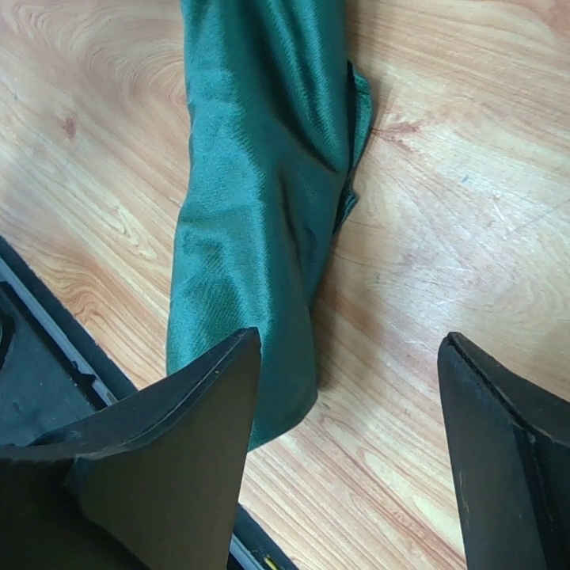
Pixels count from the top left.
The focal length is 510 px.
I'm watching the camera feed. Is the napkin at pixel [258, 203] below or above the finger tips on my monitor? The napkin at pixel [258, 203] appears above the finger tips in the photo.
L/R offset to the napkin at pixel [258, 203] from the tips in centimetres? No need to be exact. Around 4 cm to the left.
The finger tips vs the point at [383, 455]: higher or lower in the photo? In the photo, the finger tips appear higher than the point at [383, 455].
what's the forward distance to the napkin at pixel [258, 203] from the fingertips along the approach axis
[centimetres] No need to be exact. Still 8 cm.
